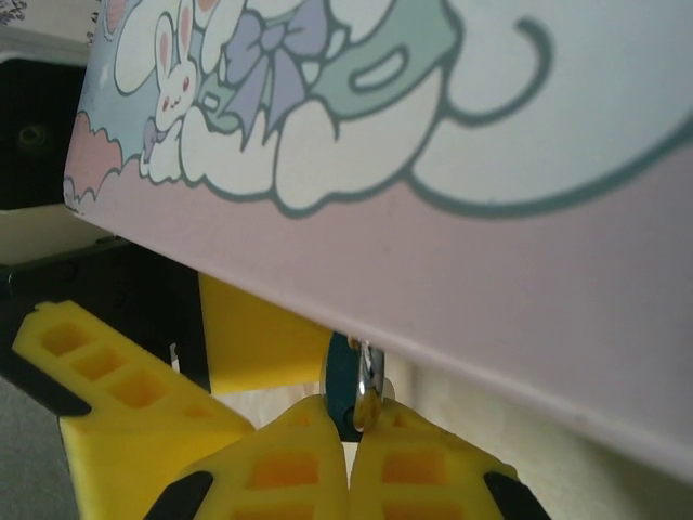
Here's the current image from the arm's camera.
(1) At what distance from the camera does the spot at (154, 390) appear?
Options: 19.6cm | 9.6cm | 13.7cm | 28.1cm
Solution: 9.6cm
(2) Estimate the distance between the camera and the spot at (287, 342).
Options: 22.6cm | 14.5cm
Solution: 14.5cm
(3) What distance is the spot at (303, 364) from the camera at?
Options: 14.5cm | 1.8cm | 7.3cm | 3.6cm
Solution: 14.5cm
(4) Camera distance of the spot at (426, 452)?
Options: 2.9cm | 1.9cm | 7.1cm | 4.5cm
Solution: 7.1cm
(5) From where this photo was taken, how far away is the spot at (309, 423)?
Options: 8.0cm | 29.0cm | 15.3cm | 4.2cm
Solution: 8.0cm
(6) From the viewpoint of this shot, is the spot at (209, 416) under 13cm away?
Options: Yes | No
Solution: Yes
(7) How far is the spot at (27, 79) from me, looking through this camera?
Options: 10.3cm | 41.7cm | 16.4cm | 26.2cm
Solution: 10.3cm
